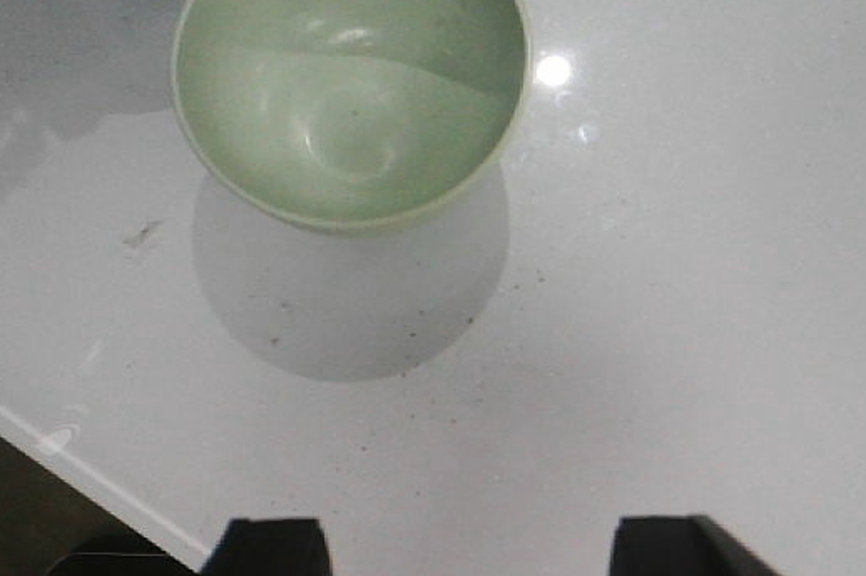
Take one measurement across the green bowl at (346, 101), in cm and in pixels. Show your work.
True size ≈ 12.5 cm
Opposite edges: (176, 104), (520, 104)
Apparent size = 520 − 176 = 344 px
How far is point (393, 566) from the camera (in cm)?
32.6
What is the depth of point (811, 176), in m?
0.36
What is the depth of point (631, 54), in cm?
37.4
